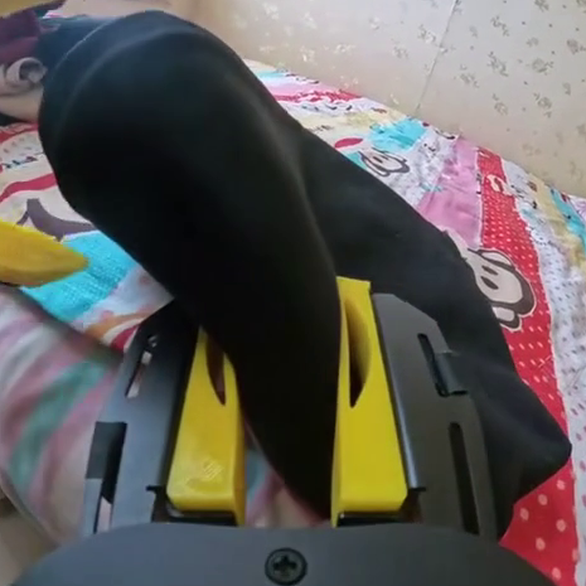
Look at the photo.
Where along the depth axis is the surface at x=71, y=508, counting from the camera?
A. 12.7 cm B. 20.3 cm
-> A
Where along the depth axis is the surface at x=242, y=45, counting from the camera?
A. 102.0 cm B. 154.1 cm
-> B
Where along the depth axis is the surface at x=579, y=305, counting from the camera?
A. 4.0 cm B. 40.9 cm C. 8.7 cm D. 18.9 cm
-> B
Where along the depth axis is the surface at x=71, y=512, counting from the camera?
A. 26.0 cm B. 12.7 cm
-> B
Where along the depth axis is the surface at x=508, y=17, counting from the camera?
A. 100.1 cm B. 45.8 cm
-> A
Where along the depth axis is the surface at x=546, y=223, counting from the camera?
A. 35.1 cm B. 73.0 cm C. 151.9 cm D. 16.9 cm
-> B
